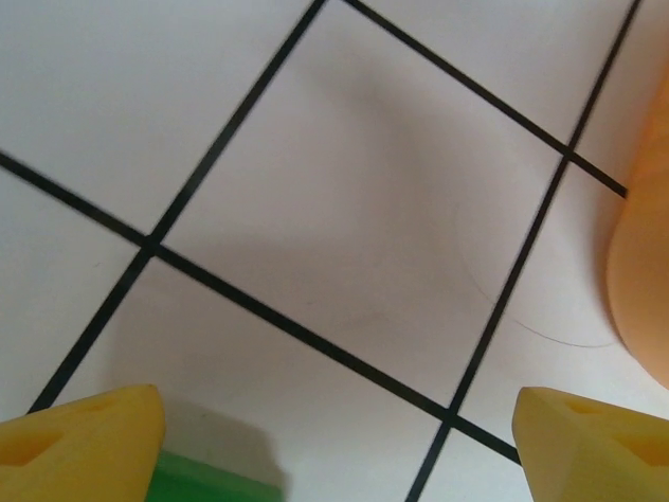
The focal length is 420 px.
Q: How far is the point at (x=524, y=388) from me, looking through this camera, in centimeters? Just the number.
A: 8.9
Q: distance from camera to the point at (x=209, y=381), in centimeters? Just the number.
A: 11.1
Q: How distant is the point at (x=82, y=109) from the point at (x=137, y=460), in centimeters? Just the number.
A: 9.1
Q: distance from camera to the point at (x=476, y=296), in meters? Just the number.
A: 0.132
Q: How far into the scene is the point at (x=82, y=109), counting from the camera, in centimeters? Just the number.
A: 11.3
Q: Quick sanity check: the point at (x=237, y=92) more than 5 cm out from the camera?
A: Yes.
